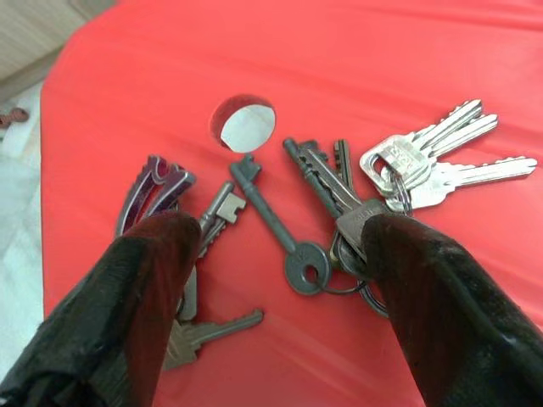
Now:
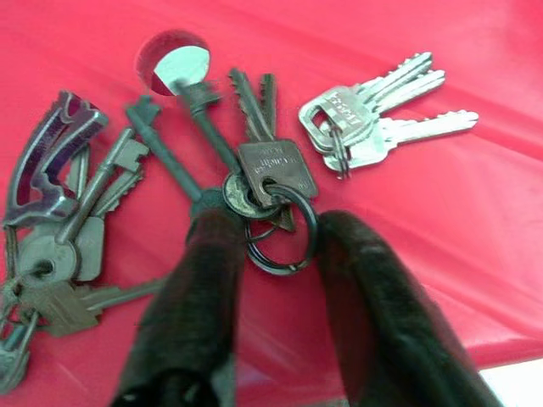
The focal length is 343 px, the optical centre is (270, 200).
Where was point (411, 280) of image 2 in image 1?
on the gripper
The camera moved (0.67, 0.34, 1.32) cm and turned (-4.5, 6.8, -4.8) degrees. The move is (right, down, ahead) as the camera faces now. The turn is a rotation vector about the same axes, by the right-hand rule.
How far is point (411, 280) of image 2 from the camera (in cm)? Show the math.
In image 1: it moves with the camera, so can't triangulate
Depth ≈ 7.1 cm
